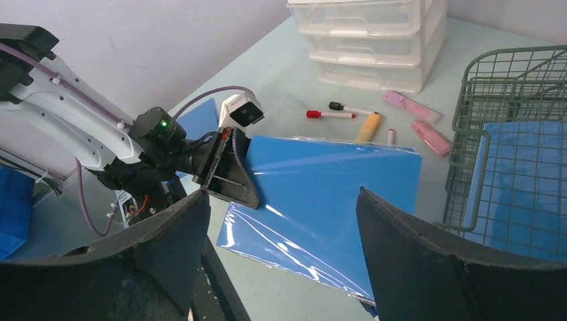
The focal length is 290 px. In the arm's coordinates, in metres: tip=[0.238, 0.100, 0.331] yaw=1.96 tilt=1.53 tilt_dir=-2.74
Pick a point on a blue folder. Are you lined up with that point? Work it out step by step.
Blue folder: pixel (298, 234)
Where the gripper would land if lowered straight down: (351, 280)
Gap right in the image ≈ -0.052 m
Gap up in the image ≈ 0.054 m
Image right, in the arm's axes = (cos(yaw), sin(yaw)) = (cos(1.96), sin(1.96)) = (-0.379, 0.925)
Image up, in the arm's axes = (-sin(yaw), cos(yaw)) = (-0.925, -0.379)
Move = gap right × image right + gap up × image up = -0.052 × (-0.379, 0.925) + 0.054 × (-0.925, -0.379) = (-0.030, -0.069) m
Target = tip + move = (0.238, 0.100) + (-0.030, -0.069) = (0.208, 0.031) m
Length of the move = √((-0.030)² + (-0.069)²) = 0.075 m
Lined up (within 0.02 m)? 0.075 ≥ 0.02, so no
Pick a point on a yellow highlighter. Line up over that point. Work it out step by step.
Yellow highlighter: pixel (369, 128)
Where the gripper would land if lowered straight down: (351, 280)
Gap right in the image ≈ 0.052 m
Gap up in the image ≈ 0.288 m
Image right, in the arm's axes = (cos(yaw), sin(yaw)) = (cos(1.96), sin(1.96)) = (-0.379, 0.925)
Image up, in the arm's axes = (-sin(yaw), cos(yaw)) = (-0.925, -0.379)
Move = gap right × image right + gap up × image up = 0.052 × (-0.379, 0.925) + 0.288 × (-0.925, -0.379) = (-0.286, -0.061) m
Target = tip + move = (0.238, 0.100) + (-0.286, -0.061) = (-0.048, 0.039) m
Length of the move = √((-0.286)² + (-0.061)²) = 0.292 m
Lined up to begin with (within 0.02 m)? 0.292 ≥ 0.02, so no
